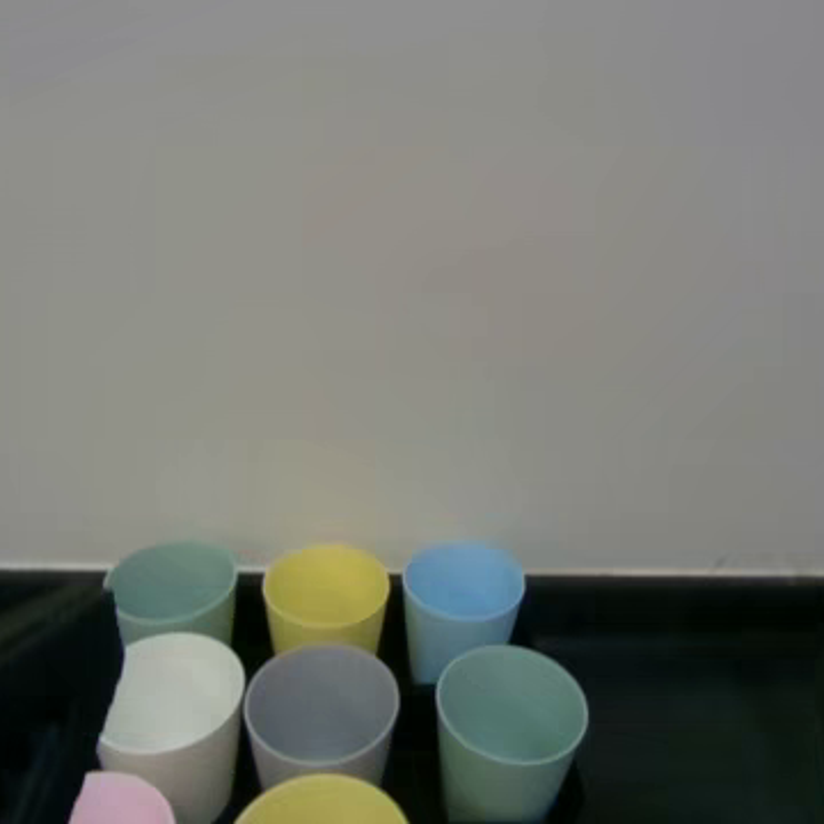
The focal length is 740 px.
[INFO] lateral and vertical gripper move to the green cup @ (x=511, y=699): 28 millimetres to the right, 243 millimetres down.
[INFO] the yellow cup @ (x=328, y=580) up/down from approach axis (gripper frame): 226 millimetres down.
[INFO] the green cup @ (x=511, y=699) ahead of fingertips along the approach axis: 221 millimetres.
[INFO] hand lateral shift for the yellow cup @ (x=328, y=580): 84 millimetres to the left.
